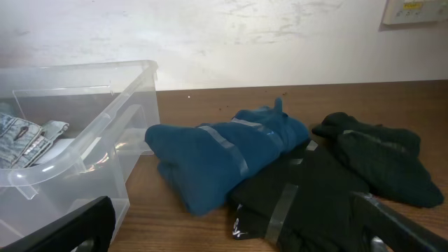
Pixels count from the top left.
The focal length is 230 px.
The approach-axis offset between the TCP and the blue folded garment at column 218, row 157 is 15.0 centimeters.
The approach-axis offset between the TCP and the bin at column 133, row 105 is 23.3 centimeters.
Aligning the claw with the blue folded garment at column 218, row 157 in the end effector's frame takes 0.5 centimeters to the left and 7.2 centimeters down.
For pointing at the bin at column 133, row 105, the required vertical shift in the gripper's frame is down.
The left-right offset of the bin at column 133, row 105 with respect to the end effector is 12.8 centimeters to the left.
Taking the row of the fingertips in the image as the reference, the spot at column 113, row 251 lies below it.
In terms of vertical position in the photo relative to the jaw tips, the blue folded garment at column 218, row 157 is further up.
